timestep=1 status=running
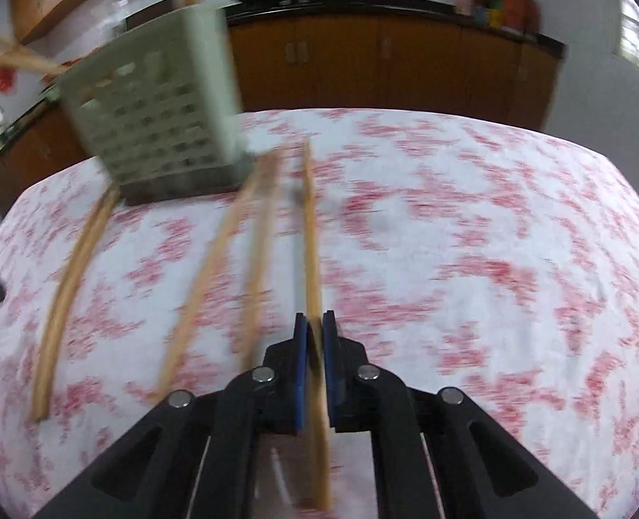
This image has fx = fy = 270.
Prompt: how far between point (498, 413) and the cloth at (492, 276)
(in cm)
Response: 8.1

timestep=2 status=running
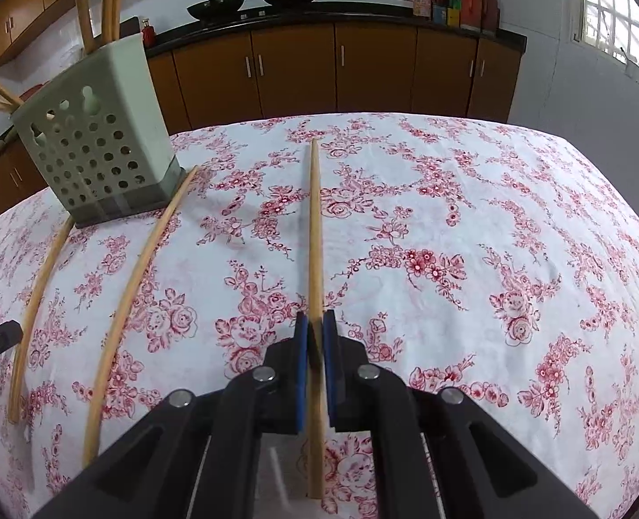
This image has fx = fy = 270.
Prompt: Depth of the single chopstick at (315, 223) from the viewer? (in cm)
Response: 17.1

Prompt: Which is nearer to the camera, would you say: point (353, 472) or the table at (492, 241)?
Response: point (353, 472)

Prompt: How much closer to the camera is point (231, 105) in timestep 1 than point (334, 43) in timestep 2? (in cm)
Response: 76.6

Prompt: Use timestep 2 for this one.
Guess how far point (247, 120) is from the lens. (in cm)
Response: 118.7

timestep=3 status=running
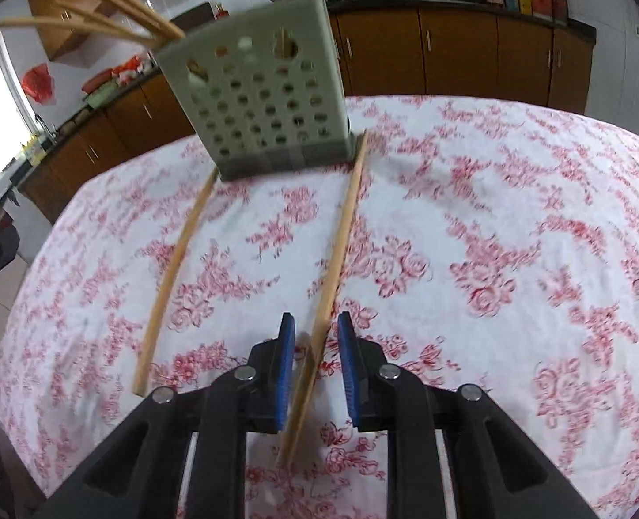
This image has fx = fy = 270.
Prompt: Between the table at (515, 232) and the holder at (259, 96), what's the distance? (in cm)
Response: 20.0

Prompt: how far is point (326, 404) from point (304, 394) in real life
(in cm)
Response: 1.1

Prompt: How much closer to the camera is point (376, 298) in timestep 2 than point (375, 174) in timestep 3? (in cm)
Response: 6.1

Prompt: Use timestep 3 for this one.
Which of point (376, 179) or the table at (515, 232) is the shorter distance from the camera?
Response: table at (515, 232)

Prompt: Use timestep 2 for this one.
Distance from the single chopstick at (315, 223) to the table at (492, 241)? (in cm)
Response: 12.4

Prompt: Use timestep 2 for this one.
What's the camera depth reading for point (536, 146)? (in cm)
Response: 27.6

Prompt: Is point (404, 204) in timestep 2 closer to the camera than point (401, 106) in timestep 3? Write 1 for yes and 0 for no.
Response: 1

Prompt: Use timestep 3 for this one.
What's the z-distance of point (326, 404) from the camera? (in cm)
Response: 11.1

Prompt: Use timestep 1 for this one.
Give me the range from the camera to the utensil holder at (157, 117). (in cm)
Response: 13.8

